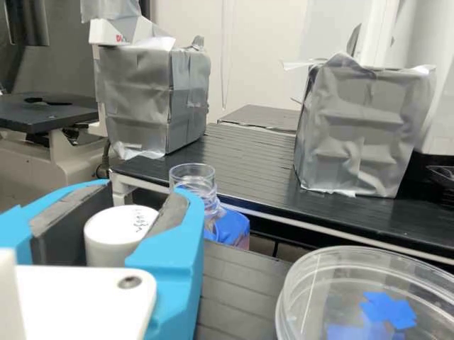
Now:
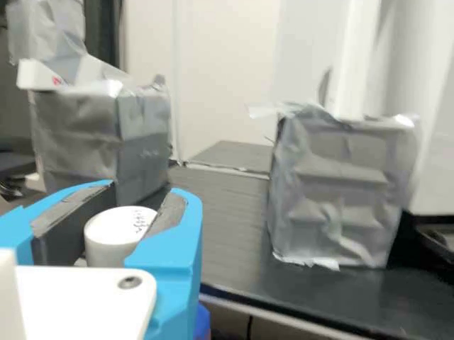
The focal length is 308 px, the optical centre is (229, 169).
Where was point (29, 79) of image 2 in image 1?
[98, 36]
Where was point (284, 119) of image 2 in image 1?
[315, 69]
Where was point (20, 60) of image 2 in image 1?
[91, 18]
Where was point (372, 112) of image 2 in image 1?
[393, 64]
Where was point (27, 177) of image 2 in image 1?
[89, 124]
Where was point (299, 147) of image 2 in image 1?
[328, 92]
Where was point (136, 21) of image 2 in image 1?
out of view
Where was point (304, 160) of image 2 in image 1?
[332, 103]
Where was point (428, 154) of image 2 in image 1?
[441, 100]
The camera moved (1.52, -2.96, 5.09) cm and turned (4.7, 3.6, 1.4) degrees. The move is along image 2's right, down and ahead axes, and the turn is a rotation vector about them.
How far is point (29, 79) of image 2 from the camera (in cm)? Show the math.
Match in image 1: (98, 36)
Lens distortion: small
With the camera's turn undone = (98, 36) rotated by (-4.7, -3.6, -1.4) degrees = (76, 65)
Disparity in x = 76 - 29 = 47 px
Pixels from centre = 76 - 229 = -153 px
Depth = (focal length * move right - pixels from centre * move ahead) / disparity = (308 * 1.52 - (-153) * 5.09) / 47 = (468.16 - (-778.77)) / 47 = 1246.93 / 47 = 26.5 cm
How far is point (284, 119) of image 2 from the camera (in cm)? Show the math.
Match in image 1: (315, 69)
Lens distortion: small
With the camera's turn undone = (315, 69) rotated by (-4.7, -3.6, -1.4) degrees = (291, 96)
Disparity in y = 96 - 119 = -23 px
Pixels from centre = 96 - 169 = -73 px
Depth = (focal length * move down - pixels from centre * move ahead) / disparity = (308 * (-2.96) - (-73) * 5.09) / (-23) = (-911.68 - (-371.57)) / (-23) = -540.11 / (-23) = 23.5 cm
